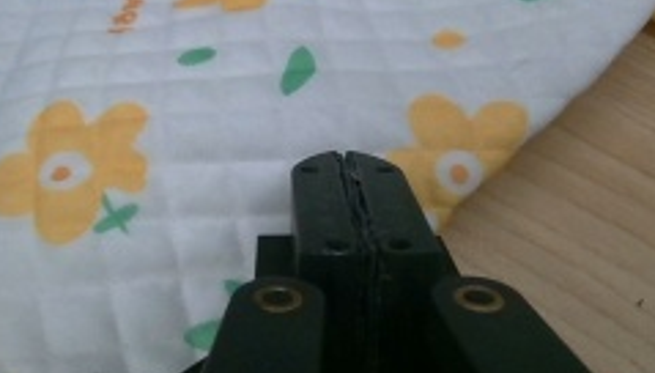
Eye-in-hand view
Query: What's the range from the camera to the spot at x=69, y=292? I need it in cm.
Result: Approximately 8.4cm.
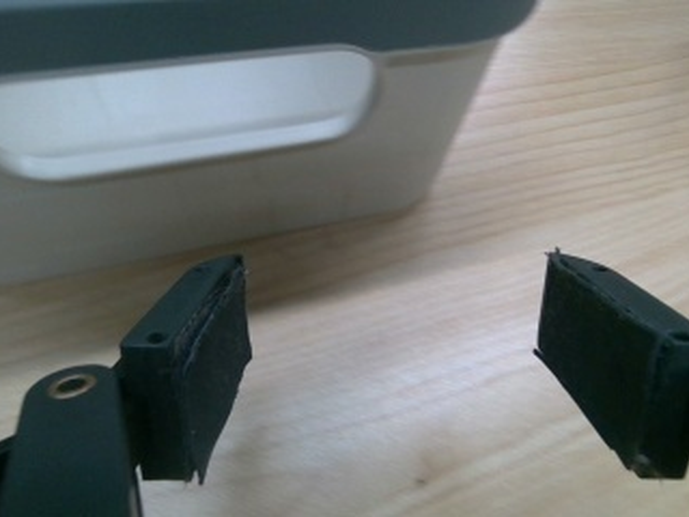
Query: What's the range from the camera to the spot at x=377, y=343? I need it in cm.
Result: Approximately 14.8cm.
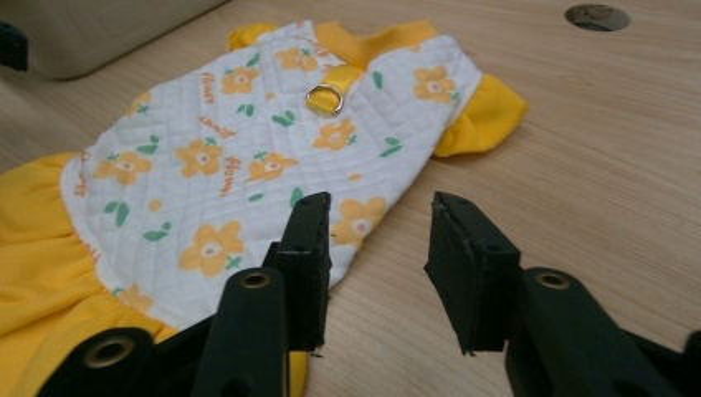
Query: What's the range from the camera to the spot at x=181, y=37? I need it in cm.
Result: Approximately 34.3cm.
